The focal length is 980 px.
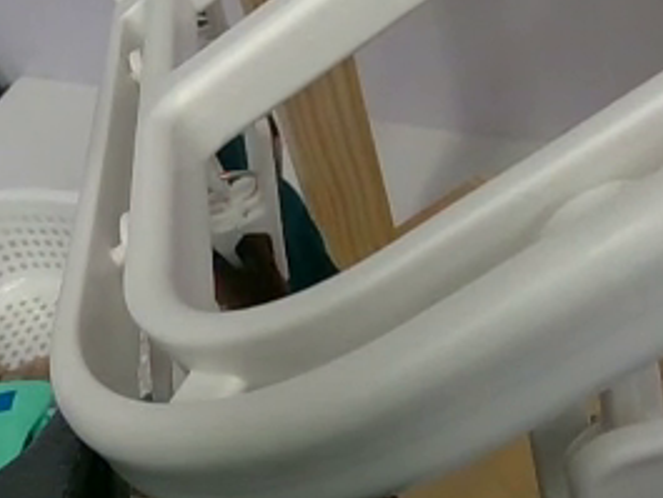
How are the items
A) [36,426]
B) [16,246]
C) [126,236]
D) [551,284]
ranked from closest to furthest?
[551,284] → [126,236] → [36,426] → [16,246]

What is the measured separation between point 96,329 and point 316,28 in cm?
7.7

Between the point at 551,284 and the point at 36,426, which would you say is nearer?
the point at 551,284

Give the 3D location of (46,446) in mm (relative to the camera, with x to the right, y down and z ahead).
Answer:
(-32, 22, 106)

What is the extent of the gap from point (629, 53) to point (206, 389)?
2.081 feet

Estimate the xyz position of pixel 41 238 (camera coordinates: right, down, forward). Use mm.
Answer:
(-229, -8, 752)

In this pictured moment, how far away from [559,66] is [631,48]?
0.052 metres

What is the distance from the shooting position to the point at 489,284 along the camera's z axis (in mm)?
96

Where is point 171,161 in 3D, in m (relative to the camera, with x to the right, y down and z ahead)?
(-0.026, -0.014, 0.159)

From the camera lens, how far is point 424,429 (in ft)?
0.313

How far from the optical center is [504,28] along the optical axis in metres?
0.708

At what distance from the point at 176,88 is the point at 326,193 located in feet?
1.048

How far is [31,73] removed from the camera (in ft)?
3.296

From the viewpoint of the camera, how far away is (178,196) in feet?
0.490

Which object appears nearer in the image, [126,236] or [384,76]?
[126,236]

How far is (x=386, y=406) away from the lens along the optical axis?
0.307 feet

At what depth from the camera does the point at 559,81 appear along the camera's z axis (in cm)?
72.3

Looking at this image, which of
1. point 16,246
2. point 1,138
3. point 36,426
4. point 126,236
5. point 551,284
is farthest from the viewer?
point 1,138

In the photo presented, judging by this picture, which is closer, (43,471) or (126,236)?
(43,471)

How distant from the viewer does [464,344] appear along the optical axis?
0.308 feet

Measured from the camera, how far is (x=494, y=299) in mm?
95

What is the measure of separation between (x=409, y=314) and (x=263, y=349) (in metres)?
0.016

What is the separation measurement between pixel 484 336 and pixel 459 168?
68.6 cm
